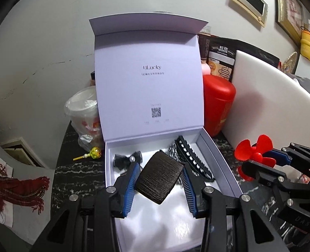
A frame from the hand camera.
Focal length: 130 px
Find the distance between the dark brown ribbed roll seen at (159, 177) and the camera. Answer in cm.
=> 9
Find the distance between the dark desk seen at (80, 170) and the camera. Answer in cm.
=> 25
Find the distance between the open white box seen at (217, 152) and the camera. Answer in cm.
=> 24
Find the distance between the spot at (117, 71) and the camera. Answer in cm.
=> 22
